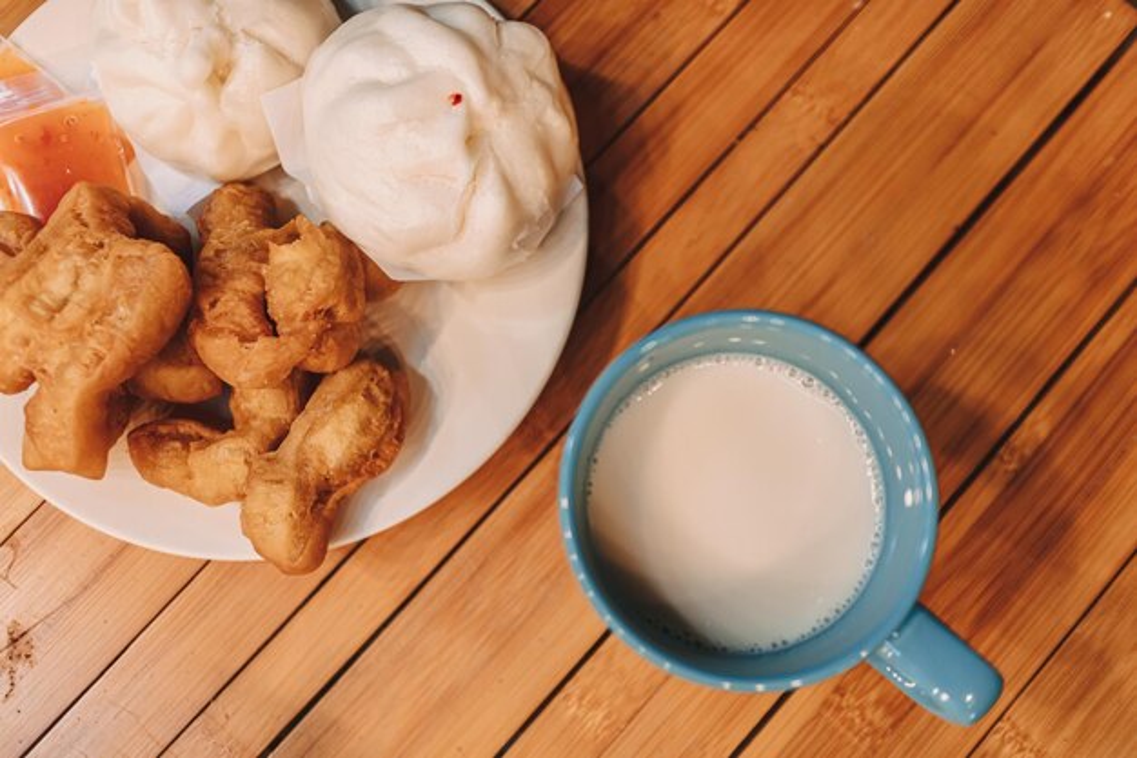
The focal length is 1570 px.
[request] nearer the camera? the mug handle or the golden fried dough at (324,464)
[reply] The mug handle is nearer.
[request] How much is the width of the mug rim?
[reply] It's about 9 cm across.
[request] How wide does the blue ceramic mug at (890,577) measure?
[reply] My estimate is 9 cm.
